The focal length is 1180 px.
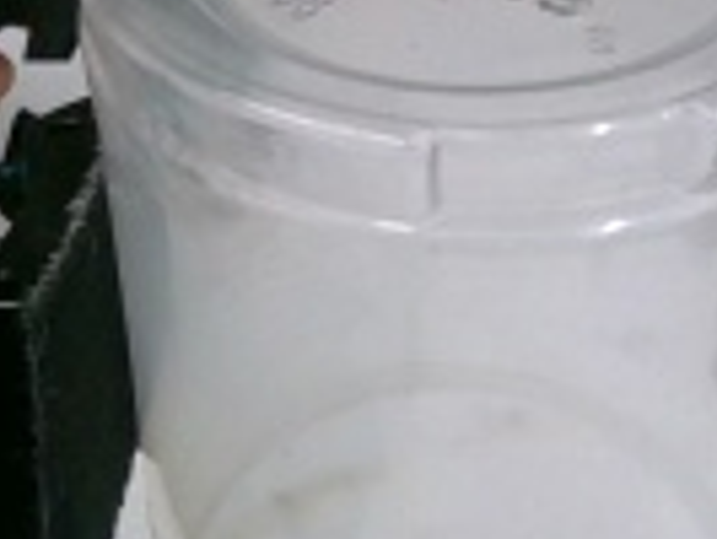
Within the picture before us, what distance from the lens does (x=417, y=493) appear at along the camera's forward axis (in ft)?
0.268

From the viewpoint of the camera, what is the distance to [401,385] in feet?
0.252

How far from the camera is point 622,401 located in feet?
0.257

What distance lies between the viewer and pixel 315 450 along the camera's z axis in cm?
8.2

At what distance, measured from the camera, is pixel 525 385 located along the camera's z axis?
3.01 inches

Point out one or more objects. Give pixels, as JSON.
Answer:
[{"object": "clear plastic cup", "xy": [487, 256]}]

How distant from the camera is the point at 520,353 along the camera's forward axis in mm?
75

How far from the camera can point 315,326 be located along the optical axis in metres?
0.075

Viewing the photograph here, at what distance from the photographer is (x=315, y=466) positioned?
83 millimetres
